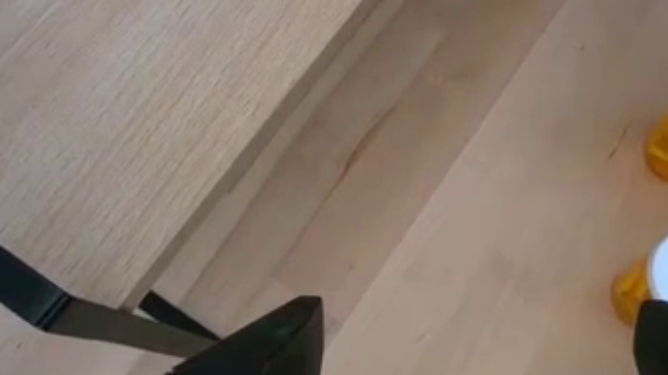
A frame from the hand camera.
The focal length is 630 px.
If I'm looking through this camera, how far away is the spot at column 387, row 45?
[A] 0.37 m
[B] 0.70 m
A
If I'm looking through this camera, how far away is the spot at column 441, row 218?
[A] 0.72 m
[B] 0.08 m
[C] 0.16 m
[D] 0.34 m
D
If I'm looking through this camera, how far away is the spot at column 181, row 18?
[A] 0.13 m
[B] 0.22 m
B
If I'm looking through this camera, how far away is the spot at column 663, row 173?
[A] 0.33 m
[B] 0.70 m
A
If I'm looking through this camera, how far away is the spot at column 474, row 313?
[A] 0.22 m
[B] 0.11 m
[C] 0.32 m
[D] 0.15 m
C
If I'm looking through this camera, how far away is the spot at column 72, row 12?
[A] 0.90 m
[B] 0.22 m
[C] 0.45 m
B
what is distance of the spot at column 119, row 68 to the camera
[A] 0.10 m
[B] 0.21 m
[C] 0.44 m
[D] 0.05 m
B
Calculate the distance from the spot at column 441, row 218 to the spot at column 119, row 68.
[A] 0.09 m
[B] 0.19 m
B
